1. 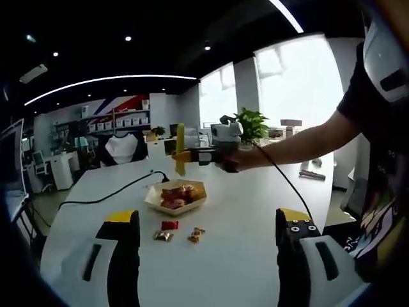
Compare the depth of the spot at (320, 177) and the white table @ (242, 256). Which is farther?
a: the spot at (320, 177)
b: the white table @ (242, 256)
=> a
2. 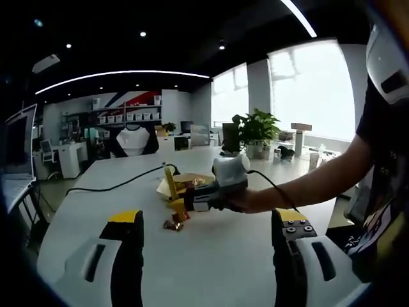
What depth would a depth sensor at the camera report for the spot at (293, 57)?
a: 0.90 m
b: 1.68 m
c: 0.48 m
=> b
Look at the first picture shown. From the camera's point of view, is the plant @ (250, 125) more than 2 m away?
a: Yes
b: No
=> b
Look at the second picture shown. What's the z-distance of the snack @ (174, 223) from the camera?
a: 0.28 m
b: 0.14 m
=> a
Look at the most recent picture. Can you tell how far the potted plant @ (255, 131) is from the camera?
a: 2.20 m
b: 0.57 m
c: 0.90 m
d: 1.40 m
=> c
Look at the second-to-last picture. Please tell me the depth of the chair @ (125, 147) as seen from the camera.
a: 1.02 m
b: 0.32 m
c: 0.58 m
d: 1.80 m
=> a
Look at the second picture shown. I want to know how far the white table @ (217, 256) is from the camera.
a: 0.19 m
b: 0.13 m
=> a
